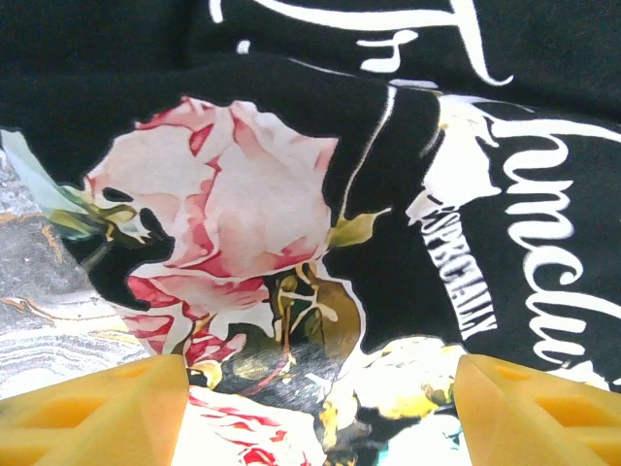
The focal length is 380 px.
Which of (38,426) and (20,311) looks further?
(20,311)

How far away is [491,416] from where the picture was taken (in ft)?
0.25

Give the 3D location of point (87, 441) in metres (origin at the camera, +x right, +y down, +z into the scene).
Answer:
(-0.035, 0.032, 0.057)

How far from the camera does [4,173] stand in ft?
0.35

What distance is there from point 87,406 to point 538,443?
8.0 cm

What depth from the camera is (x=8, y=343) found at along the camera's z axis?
11.5 cm

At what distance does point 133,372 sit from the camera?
8.0 cm

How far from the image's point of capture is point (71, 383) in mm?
75

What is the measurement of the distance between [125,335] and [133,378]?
52 mm

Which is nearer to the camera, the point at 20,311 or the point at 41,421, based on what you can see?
the point at 41,421

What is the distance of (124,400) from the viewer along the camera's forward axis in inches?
2.68

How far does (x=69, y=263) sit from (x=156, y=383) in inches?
2.33

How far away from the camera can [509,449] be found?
69 millimetres

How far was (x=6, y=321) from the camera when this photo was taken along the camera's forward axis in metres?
0.11

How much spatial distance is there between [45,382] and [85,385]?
2.54 inches

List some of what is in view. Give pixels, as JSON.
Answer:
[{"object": "pink rose", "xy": [223, 204]}]

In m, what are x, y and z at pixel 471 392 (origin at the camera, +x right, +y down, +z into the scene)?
(0.035, 0.036, 0.085)
